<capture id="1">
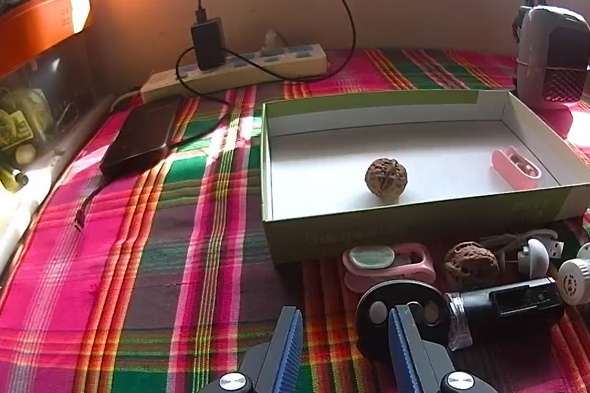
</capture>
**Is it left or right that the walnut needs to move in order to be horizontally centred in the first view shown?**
Left

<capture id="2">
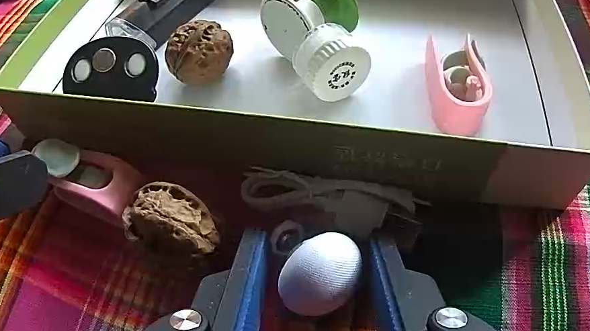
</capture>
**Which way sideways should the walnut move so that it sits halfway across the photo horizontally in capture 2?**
Right

